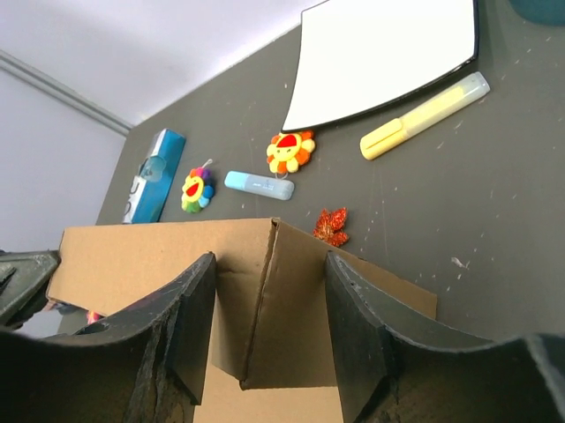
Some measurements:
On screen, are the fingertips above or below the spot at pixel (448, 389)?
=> Above.
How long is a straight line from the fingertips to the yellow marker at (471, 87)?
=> 10 inches.
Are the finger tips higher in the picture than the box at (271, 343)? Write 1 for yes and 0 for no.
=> 1.
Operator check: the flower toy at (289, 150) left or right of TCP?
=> Right.
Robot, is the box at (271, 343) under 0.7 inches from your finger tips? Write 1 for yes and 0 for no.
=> 0
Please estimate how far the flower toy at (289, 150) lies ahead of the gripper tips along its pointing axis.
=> 9 inches.
